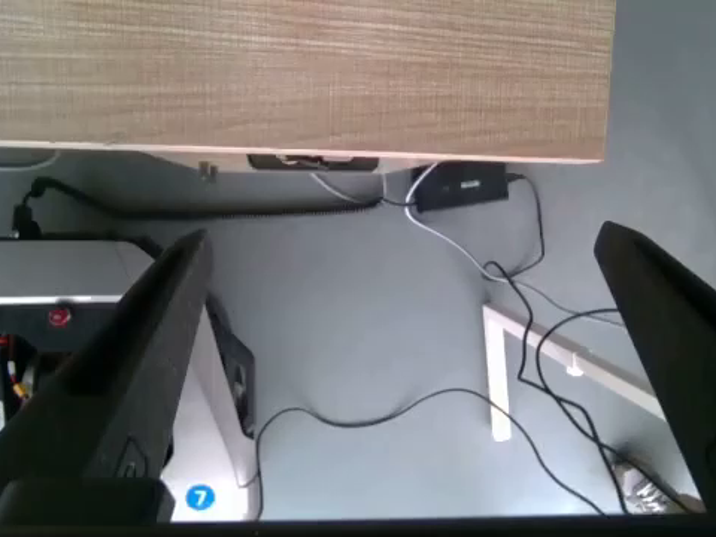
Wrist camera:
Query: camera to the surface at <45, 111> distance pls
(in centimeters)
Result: It's roughly 28.1 cm from the lens.
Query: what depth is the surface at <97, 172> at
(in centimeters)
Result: It's about 89.3 cm away.
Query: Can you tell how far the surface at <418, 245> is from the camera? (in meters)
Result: 1.191 m, roughly.
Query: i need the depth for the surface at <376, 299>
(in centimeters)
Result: Roughly 119.3 cm.
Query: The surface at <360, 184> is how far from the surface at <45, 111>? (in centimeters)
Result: I'd say 87.2 cm.
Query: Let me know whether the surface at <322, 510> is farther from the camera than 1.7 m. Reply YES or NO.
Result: NO
